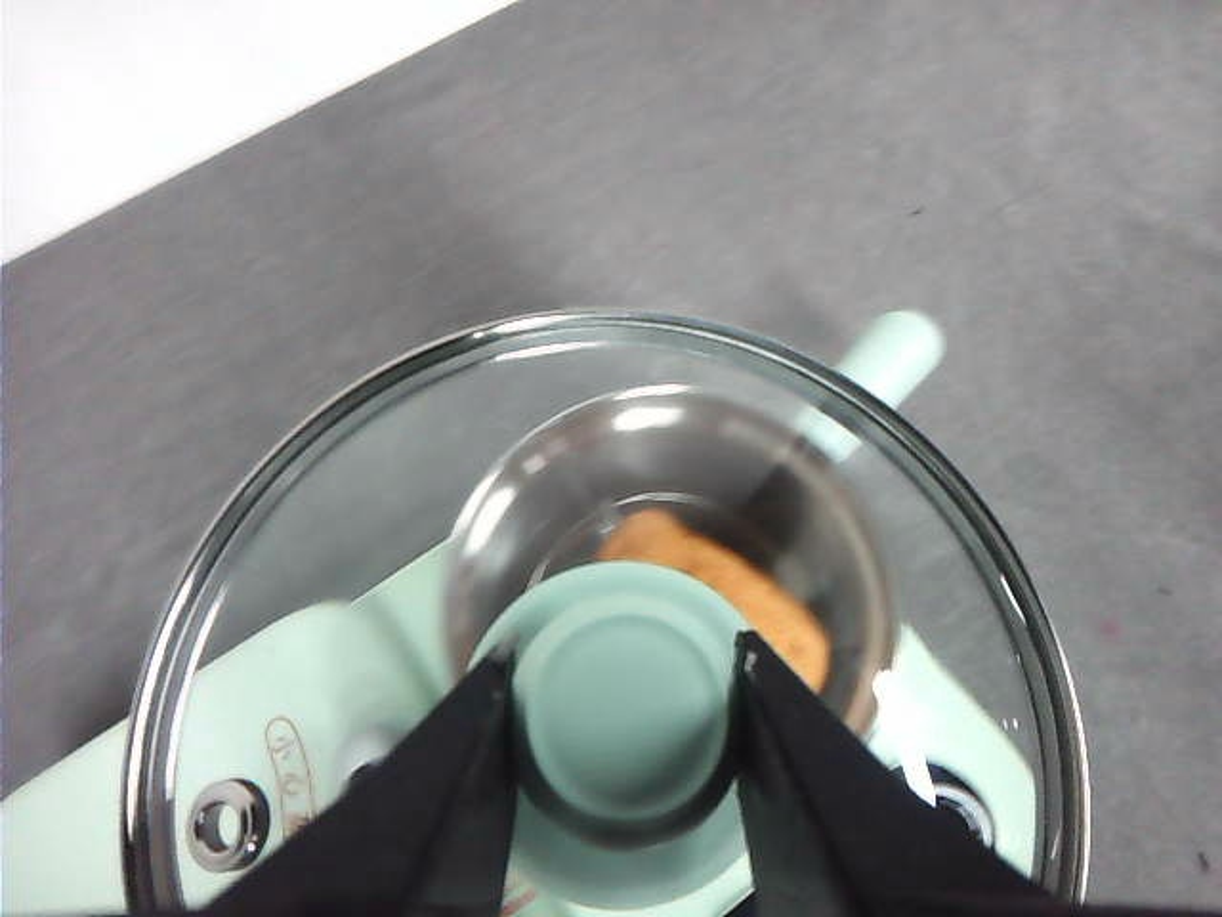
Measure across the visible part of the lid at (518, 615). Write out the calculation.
True size ≈ 16.0 cm
Edge pixels: (167, 615), (1043, 615)
Size in pixels = 1043 - 167 = 876 px
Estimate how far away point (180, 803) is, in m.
0.151
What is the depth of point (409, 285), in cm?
50.6
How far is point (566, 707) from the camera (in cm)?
10.5
